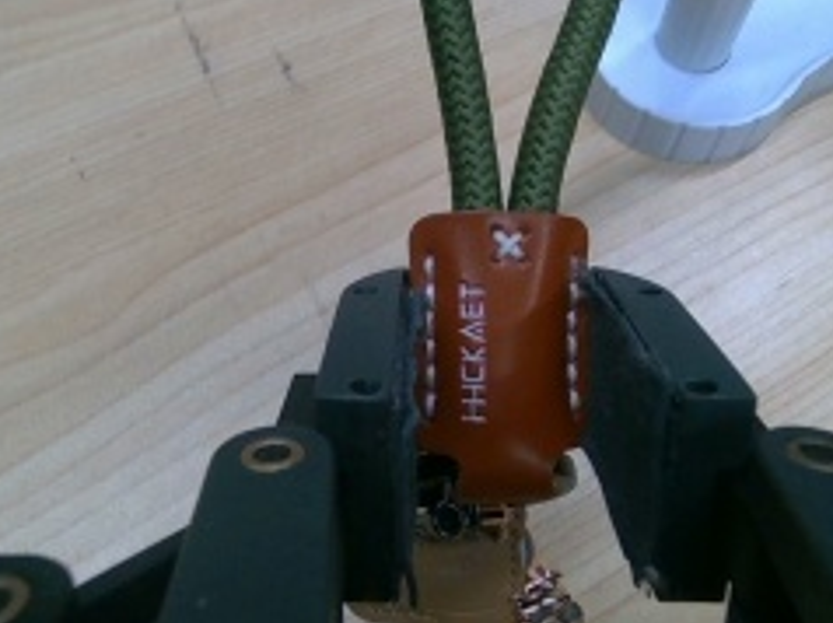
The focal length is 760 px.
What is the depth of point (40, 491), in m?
0.171
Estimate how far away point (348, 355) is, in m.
0.083
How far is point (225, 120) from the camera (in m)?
0.210
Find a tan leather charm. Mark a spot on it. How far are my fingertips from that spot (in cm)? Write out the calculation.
Where the fingertips would meet: at (488, 341), depth ≈ 11.4 cm
Tan leather charm: at (498, 264), depth ≈ 9.5 cm
Ahead = object depth − fingertip depth = 9.5 − 11.4 = -1.9 cm
Right of the fingertips ≈ 0.0 cm
Down from the fingertips ≈ -1.1 cm
Distance = √(ahead² + right² + down²) = √((-1.9)² + 0.0² + (-1.1)²) = 2.2 cm
